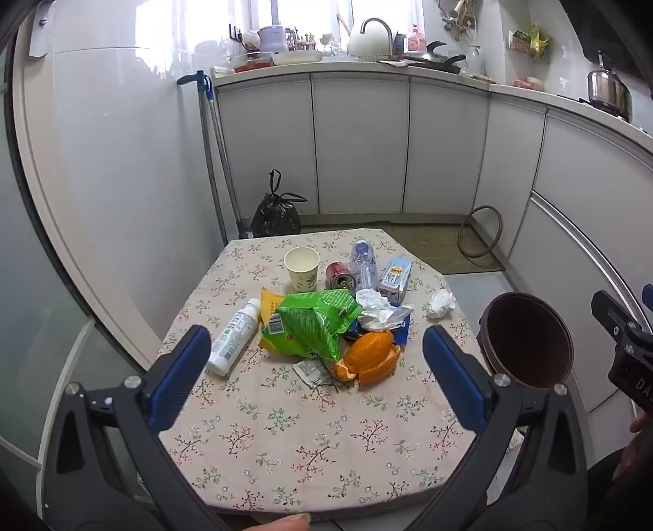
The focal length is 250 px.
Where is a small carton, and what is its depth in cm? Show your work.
Location: (393, 284)
Edges: (381, 276), (407, 282)
Span in pixels = sqrt((407 - 381)**2 + (282 - 276)**2) = 27 px
True span ~ 5.8 cm
Depth = focal length * true span / span in pixels = 250 * 5.8 / 27 = 53.7 cm
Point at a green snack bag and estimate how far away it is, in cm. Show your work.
Location: (307, 323)
Edges: (272, 315), (348, 326)
Span in pixels = sqrt((348 - 272)**2 + (326 - 315)**2) = 77 px
True span ~ 12.1 cm
Depth = focal length * true span / span in pixels = 250 * 12.1 / 77 = 39.3 cm
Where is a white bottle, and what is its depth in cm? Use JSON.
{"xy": [225, 351], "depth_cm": 38.1}
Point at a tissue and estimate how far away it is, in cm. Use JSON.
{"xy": [379, 316], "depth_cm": 39.7}
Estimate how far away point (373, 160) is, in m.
1.005
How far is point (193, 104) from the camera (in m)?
0.670
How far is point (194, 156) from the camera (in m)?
0.735
